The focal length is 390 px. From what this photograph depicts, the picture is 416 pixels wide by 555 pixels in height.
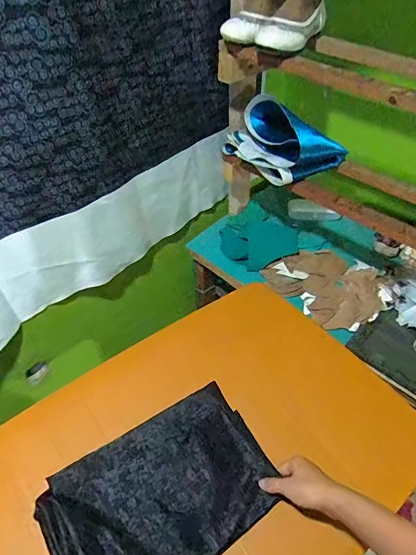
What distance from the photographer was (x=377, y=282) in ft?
3.136

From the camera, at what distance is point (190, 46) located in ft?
2.820

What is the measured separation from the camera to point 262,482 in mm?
548

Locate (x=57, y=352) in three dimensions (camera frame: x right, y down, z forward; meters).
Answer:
(-0.414, 0.207, 1.062)

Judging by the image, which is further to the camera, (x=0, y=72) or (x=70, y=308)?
(x=70, y=308)

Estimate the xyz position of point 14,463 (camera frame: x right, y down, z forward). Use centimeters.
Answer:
(-31.3, 30.1, 62.5)

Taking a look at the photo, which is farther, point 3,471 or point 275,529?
point 3,471

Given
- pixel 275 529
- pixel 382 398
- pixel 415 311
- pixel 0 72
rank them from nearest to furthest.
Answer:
pixel 275 529, pixel 0 72, pixel 382 398, pixel 415 311

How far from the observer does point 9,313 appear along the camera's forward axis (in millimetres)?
876

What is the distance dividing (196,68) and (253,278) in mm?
533

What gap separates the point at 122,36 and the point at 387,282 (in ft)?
2.614

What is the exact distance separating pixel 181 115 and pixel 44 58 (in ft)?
1.224

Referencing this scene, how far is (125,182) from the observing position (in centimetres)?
90.9

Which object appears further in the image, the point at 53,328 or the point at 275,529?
the point at 53,328

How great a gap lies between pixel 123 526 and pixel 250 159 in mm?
733

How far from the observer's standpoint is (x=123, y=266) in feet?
3.435

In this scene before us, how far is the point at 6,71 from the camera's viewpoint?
0.612 m

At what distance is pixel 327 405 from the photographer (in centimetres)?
67.8

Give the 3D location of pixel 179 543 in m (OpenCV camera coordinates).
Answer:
(-0.038, 0.357, 0.518)

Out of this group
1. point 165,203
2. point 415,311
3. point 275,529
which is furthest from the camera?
point 165,203

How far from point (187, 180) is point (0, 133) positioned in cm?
52.5

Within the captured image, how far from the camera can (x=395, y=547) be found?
1.355ft

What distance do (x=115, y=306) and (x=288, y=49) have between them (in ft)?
2.478
